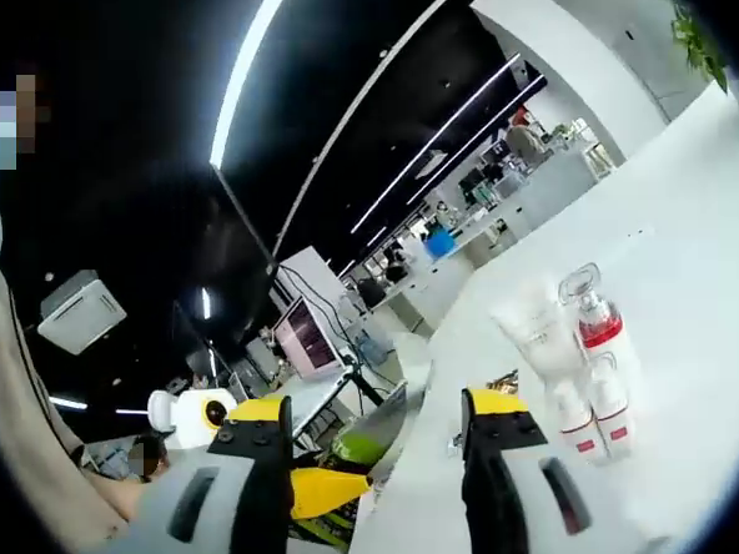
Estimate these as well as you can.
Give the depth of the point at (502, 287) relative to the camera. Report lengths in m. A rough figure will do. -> 0.7
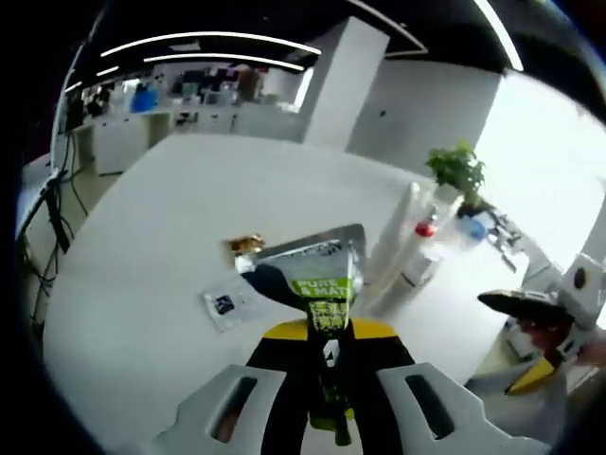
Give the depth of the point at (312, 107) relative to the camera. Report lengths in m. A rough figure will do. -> 2.3
